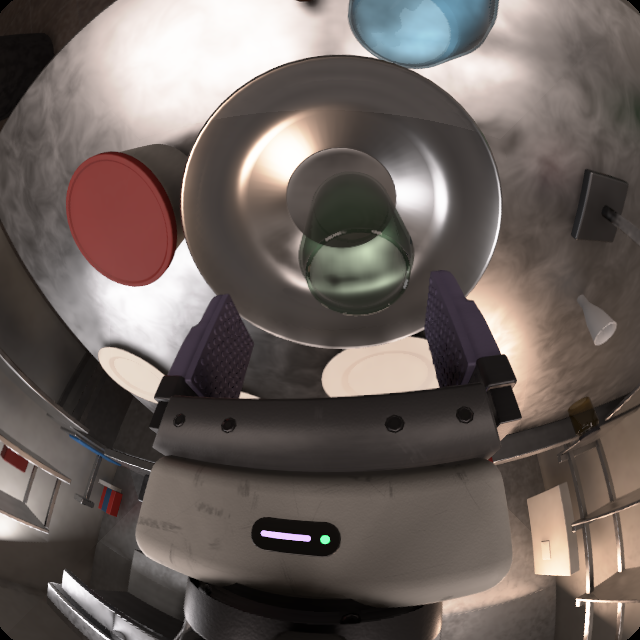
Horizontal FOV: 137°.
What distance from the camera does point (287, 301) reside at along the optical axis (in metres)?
0.29

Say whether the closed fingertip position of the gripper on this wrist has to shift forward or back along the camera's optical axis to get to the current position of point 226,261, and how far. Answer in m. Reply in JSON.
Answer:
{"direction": "forward", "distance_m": 0.114}

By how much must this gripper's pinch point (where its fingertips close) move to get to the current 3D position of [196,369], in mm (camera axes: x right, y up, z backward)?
(-53, -23, 37)

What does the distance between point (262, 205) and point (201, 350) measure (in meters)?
0.20

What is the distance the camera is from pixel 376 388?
489mm

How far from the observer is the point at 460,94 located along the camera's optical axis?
163 millimetres

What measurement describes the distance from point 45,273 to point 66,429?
256.8cm

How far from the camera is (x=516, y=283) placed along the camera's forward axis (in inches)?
12.04

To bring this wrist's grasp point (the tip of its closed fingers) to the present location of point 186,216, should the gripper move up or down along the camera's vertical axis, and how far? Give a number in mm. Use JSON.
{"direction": "up", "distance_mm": 79}

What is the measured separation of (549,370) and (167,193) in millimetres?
740

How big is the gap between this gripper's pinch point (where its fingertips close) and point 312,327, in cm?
15.7

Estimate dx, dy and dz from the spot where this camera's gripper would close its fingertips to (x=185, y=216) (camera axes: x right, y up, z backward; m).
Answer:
(-0.113, 0.079, -0.053)

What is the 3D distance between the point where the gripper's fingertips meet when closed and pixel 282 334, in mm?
150

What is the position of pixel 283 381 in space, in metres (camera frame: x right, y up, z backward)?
(-0.070, -0.117, -0.499)

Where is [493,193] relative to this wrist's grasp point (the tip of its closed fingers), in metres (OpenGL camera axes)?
(0.126, 0.092, -0.026)

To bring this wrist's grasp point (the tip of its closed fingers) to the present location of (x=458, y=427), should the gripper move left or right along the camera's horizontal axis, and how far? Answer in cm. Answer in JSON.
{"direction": "right", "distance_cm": 2.7}

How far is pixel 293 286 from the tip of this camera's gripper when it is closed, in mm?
174

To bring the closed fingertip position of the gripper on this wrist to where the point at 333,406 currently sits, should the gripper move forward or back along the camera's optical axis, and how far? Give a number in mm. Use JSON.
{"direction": "back", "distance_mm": 66}

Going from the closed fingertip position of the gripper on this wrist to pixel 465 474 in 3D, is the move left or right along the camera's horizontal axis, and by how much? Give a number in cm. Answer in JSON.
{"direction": "right", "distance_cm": 2.6}

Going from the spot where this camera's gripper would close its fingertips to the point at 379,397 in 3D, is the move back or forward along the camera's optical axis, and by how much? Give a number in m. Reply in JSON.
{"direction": "back", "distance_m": 0.067}
